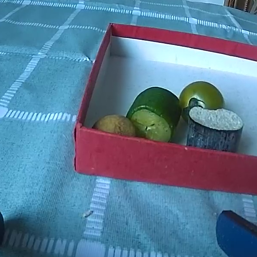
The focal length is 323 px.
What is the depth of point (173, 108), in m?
0.21
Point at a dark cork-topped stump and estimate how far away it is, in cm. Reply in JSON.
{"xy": [215, 130], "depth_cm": 18.0}
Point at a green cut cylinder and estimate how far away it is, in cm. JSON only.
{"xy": [155, 115], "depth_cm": 19.8}
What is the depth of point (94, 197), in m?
0.18
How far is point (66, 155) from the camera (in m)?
0.20
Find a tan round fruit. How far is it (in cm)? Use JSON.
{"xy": [114, 125], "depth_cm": 18.6}
